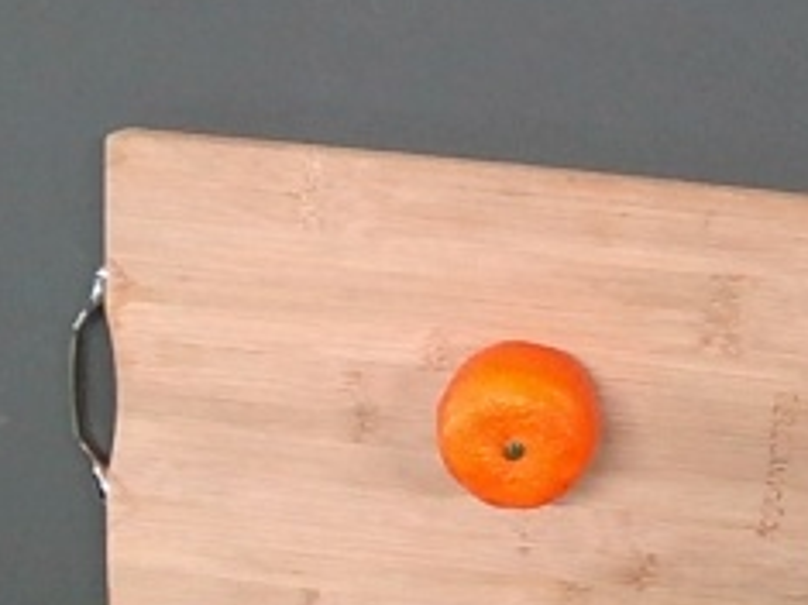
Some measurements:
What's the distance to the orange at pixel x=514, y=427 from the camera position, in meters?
0.537 meters
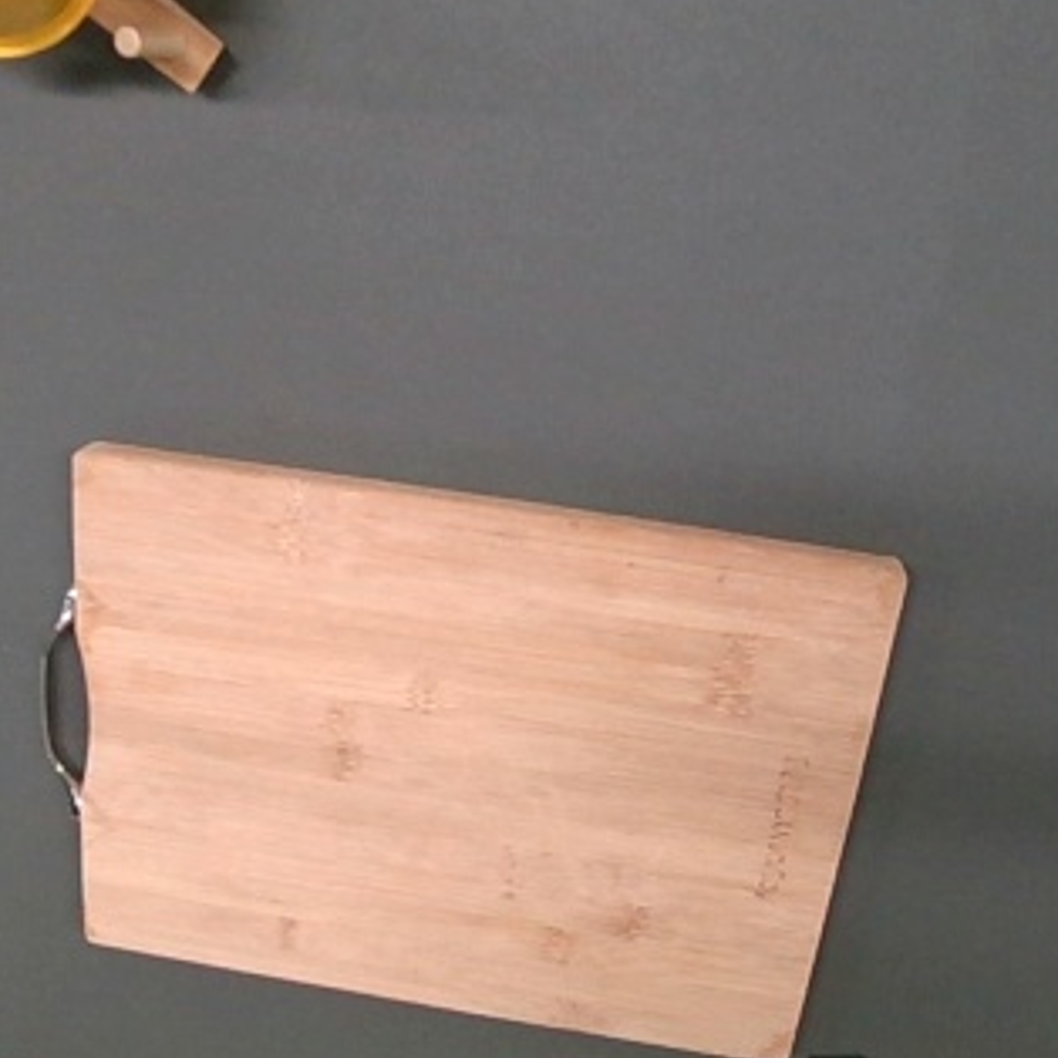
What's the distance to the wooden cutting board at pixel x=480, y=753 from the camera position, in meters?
0.548 meters
